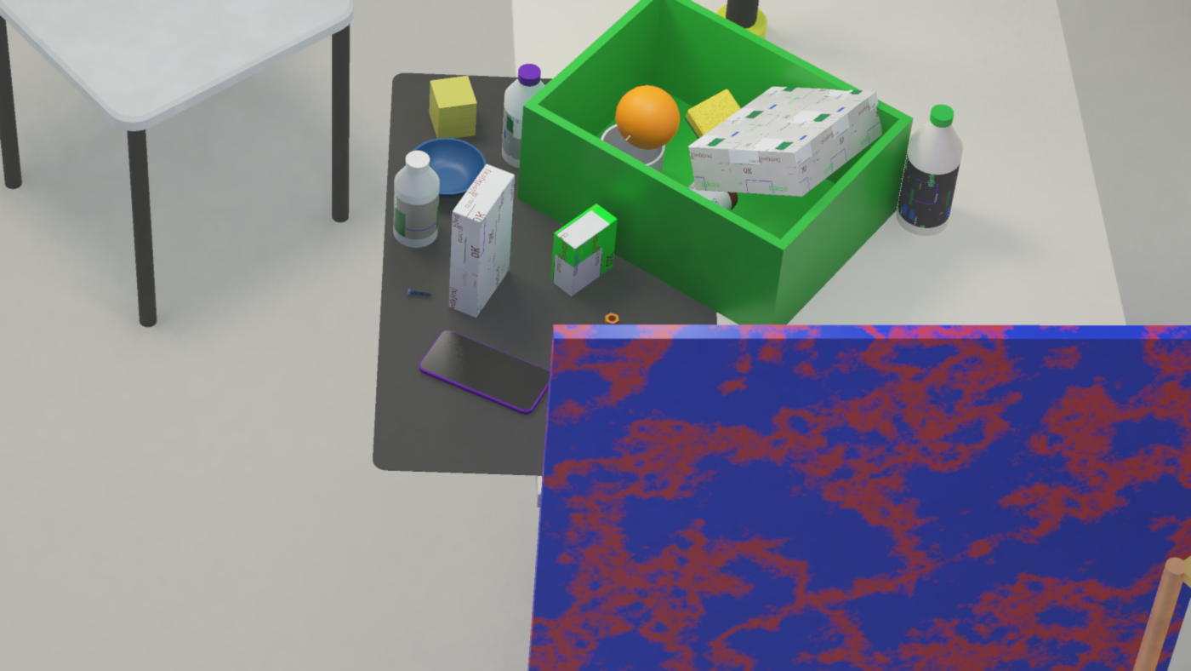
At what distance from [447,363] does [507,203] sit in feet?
0.699

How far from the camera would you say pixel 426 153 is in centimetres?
432.1

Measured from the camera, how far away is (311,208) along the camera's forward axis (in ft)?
17.601

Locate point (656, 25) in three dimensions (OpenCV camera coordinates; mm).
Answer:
(81, -413, 4370)

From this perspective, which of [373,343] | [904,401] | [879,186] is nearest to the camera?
[904,401]

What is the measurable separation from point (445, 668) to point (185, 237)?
3.113 feet

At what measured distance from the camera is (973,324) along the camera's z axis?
4.202 meters

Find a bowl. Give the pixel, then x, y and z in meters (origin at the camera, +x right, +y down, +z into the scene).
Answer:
(453, 164), at (-0.187, -0.225, 4.328)

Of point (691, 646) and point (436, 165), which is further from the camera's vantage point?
point (436, 165)

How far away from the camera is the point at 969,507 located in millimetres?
3791

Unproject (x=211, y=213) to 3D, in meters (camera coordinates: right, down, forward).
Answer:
(-0.625, -0.199, 5.344)

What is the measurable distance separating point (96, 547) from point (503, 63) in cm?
122.7

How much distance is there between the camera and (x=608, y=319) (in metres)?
4.164

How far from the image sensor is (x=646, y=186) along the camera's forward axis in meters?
4.119

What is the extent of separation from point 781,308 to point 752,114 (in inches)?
10.29

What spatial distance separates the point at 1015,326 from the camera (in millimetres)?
3586

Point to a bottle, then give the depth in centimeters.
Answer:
(416, 202), 416.8 centimeters

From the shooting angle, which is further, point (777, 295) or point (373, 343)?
point (373, 343)

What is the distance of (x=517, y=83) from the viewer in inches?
167.67
